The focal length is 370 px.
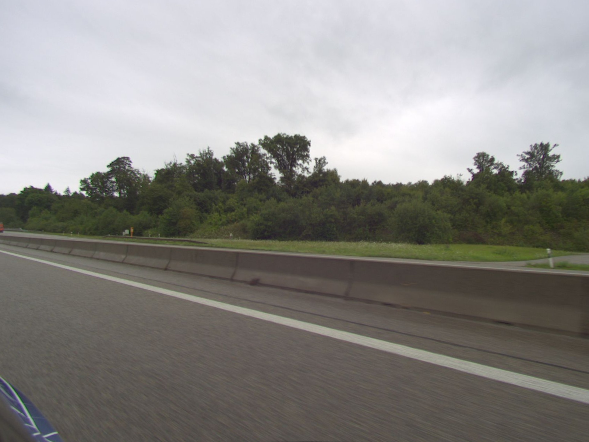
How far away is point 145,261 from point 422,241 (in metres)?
42.6

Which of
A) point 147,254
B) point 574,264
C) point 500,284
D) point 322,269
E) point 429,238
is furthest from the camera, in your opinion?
point 429,238

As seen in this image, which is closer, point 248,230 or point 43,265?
point 43,265

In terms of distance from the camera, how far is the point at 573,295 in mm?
4931

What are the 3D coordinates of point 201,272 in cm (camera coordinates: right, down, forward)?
(-287, 155, 1152)

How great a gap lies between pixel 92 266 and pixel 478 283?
1448 cm

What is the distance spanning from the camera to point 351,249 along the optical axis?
36866mm

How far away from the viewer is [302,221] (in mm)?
79196

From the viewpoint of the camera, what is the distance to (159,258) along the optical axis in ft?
45.5

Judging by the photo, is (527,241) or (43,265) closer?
(43,265)

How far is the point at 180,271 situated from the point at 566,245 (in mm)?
86870

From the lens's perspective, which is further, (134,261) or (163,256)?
(134,261)

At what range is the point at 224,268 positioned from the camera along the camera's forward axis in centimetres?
1082

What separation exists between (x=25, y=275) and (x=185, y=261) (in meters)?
4.91

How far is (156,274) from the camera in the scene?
1206 cm

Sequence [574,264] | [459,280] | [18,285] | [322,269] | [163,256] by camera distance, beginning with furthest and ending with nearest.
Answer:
[574,264], [163,256], [18,285], [322,269], [459,280]

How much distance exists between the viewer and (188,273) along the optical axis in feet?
39.1

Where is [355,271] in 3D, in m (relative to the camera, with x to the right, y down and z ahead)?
(1.27, 1.02, 7.53)

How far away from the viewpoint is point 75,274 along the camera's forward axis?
40.2ft

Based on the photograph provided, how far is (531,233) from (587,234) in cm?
1027

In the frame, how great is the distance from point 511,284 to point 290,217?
237 ft

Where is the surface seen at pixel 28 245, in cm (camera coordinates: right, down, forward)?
(-2121, 188, 3045)

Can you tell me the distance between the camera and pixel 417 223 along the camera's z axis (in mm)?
49853
